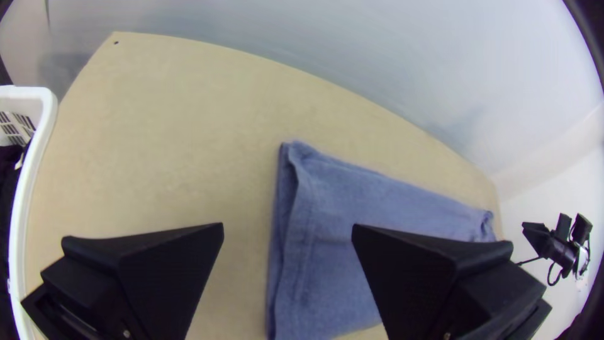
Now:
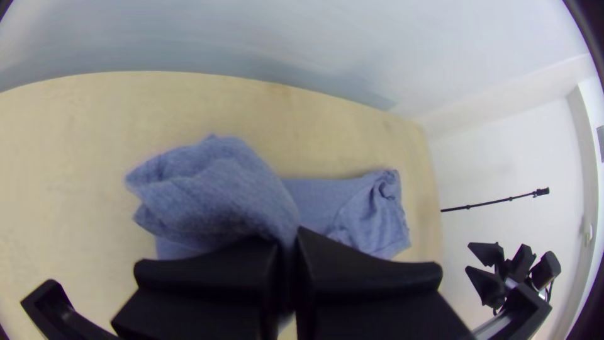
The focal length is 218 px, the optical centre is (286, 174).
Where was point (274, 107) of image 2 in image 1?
[430, 150]
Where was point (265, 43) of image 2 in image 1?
[408, 100]
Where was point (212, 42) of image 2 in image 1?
[375, 91]
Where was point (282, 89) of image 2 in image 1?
[431, 138]
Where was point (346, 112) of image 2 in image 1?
[459, 162]
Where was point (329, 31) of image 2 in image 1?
[449, 99]
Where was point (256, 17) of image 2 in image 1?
[411, 80]
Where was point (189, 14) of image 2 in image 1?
[371, 63]
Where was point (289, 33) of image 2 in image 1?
[425, 96]
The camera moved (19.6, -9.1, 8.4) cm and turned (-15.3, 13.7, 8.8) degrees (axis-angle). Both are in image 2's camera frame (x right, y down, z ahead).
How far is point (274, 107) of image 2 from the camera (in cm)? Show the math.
Same point in image 1: (430, 150)
Lens distortion: too large to triangulate
Estimated depth: about 30.5 cm
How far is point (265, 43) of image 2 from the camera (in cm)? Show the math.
Same point in image 1: (408, 100)
Lens distortion: too large to triangulate
Estimated depth: about 36.3 cm
